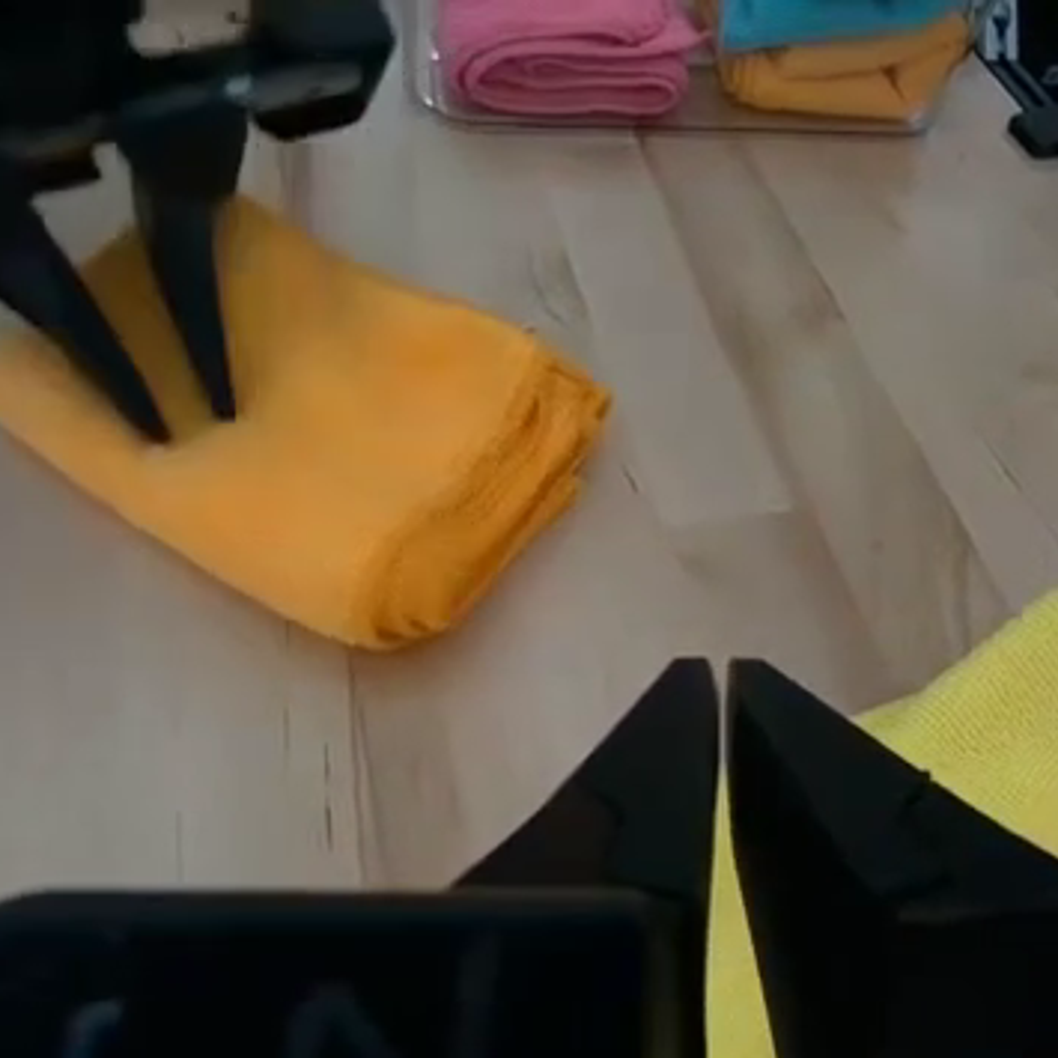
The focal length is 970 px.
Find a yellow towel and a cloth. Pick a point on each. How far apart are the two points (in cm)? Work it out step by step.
Yellow towel: pixel (359, 502), depth ≈ 24.6 cm
Cloth: pixel (856, 78), depth ≈ 39.9 cm
Gap in the image plane ≈ 24.3 cm
Depth gap = 39.9 - 24.6 = 15.3 cm
Total distance = sqrt(gap in the image plane^2 + depth gap^2) = sqrt(24.3^2 + 15.3^2) = 28.7 cm
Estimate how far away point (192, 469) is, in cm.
25.1
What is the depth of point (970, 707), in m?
0.224
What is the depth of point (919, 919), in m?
0.055
